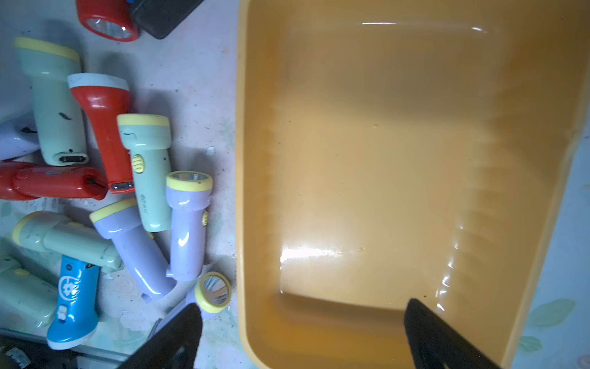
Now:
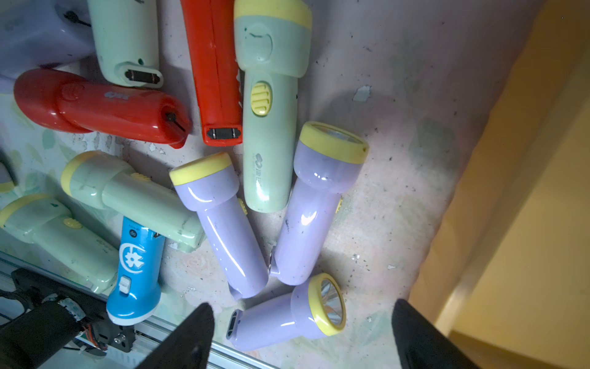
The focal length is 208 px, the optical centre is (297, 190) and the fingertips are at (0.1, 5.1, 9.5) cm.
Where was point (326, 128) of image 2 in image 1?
[187, 174]
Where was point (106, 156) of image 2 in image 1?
[49, 213]
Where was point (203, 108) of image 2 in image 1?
[108, 172]
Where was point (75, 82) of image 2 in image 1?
[27, 167]
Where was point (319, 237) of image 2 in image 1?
[195, 242]
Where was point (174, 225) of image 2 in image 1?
[97, 253]
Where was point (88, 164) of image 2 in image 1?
[34, 220]
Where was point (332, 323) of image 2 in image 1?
[213, 304]
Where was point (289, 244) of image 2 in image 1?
[176, 250]
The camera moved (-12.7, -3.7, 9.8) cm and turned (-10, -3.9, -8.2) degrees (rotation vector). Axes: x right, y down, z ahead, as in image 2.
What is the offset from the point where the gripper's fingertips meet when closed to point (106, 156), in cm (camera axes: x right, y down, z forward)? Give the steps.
In image 1: (49, 213)
Lens distortion: small
With the camera's turn undone = (49, 213) rotated by (10, 3.9, 8.2) degrees = (80, 144)
Parallax in x = 80 - 106 = -26 px
Pixels from centre = 80 - 297 = -217 px
Depth = (focal length · move right - pixels from centre · move ahead) / parallax = (208 · (-12.7) - (-217) · 9.8) / (-26) = (-2641.6 - (-2126.6)) / (-26) = -515 / (-26) = 19.8 cm
Right of the camera ≈ -18.3 cm
Down from the camera ≈ -3.0 cm
From the fingertips = (right, down, depth) - fingertips = (-18.3, -3.0, 19.8) - (0.1, 5.1, 9.5) = (-18.4, -8.1, 10.3) cm
Between the fingers? no
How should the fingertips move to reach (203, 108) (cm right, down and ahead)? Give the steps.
In image 1: (108, 172)
Lens distortion: small
With the camera's turn undone = (108, 172) rotated by (10, 3.9, 8.2) degrees = (132, 111)
Parallax in x = 132 - 203 = -71 px
Pixels from centre = 132 - 297 = -165 px
Depth = (focal length · move right - pixels from centre · move ahead) / parallax = (208 · (-12.7) - (-165) · 9.8) / (-71) = (-2641.6 - (-1617)) / (-71) = -1024.6 / (-71) = 14.4 cm
Right of the camera ≈ -6.5 cm
Down from the camera ≈ -5.3 cm
From the fingertips = (right, down, depth) - fingertips = (-6.5, -5.3, 14.4) - (0.1, 5.1, 9.5) = (-6.6, -10.4, 4.9) cm
Between the fingers? no
